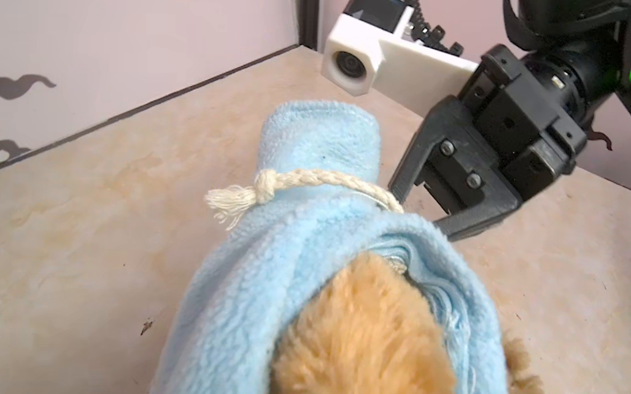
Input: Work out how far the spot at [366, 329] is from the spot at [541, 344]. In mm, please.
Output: 389 millimetres
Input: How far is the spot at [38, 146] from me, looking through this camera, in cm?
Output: 59.4 centimetres
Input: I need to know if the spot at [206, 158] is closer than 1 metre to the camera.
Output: Yes
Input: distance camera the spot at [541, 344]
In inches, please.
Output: 14.9 inches
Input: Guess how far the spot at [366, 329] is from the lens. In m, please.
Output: 0.076 metres
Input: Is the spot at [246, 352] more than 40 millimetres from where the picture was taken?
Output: Yes
